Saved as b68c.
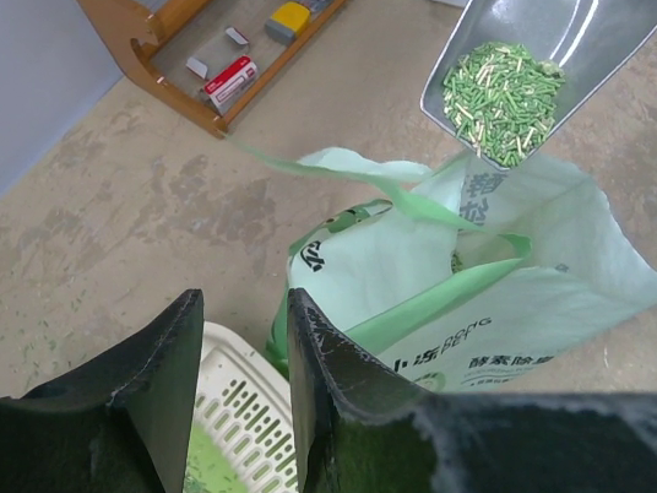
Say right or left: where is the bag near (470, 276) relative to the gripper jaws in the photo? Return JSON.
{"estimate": "right"}
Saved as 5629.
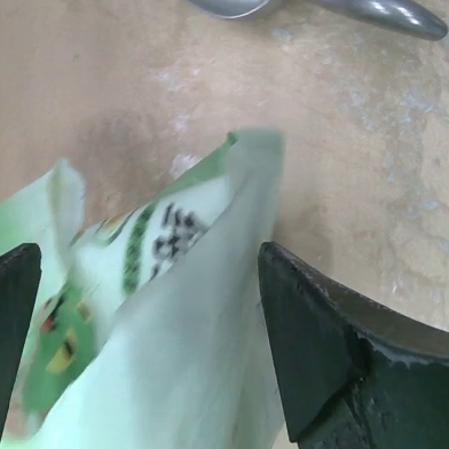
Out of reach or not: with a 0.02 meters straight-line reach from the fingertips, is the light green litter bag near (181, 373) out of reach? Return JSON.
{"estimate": true}
